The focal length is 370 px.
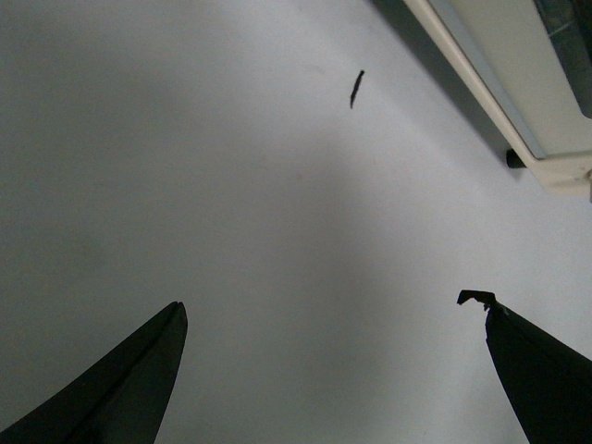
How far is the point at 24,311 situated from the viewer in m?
0.099

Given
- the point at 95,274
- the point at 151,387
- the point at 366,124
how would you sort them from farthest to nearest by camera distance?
the point at 366,124 > the point at 95,274 > the point at 151,387

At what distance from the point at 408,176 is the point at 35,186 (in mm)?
180

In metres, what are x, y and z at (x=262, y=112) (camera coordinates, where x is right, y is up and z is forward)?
(-0.013, 0.046, 0.148)

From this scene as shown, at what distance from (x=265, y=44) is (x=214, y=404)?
14.1 cm

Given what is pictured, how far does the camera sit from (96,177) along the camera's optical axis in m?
0.109

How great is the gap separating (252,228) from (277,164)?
29 mm

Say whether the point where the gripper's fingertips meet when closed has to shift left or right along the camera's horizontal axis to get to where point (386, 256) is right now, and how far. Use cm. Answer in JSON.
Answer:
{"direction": "right", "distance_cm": 4.0}

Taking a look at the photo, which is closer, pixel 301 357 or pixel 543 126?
pixel 301 357

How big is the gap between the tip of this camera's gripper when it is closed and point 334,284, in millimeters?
73

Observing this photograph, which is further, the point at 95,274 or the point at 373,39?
the point at 373,39

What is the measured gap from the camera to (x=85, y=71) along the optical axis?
0.353 feet

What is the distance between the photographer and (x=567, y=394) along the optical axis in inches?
2.84

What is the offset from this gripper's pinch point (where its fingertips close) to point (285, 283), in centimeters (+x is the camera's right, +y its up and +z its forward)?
(-1.3, -0.2, 5.3)

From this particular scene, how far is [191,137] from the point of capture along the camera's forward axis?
0.128m

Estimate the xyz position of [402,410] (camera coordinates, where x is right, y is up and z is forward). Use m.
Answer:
(0.062, -0.106, 0.212)

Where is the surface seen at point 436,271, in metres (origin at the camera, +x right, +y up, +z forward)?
(0.089, -0.028, 0.234)

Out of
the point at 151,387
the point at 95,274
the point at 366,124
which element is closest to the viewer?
the point at 151,387

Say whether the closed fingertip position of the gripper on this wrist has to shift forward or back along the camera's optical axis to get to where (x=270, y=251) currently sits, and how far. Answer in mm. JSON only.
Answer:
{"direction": "forward", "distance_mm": 48}

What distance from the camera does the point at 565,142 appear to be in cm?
23.1

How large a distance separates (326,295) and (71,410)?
12.0cm

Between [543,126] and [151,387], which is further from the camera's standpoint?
[543,126]

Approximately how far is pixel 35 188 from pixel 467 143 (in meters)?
0.259

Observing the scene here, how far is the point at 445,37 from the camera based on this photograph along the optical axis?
0.178 metres

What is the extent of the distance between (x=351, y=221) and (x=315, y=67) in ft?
0.243

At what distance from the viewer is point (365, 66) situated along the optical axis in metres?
0.189

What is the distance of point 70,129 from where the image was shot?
105 millimetres
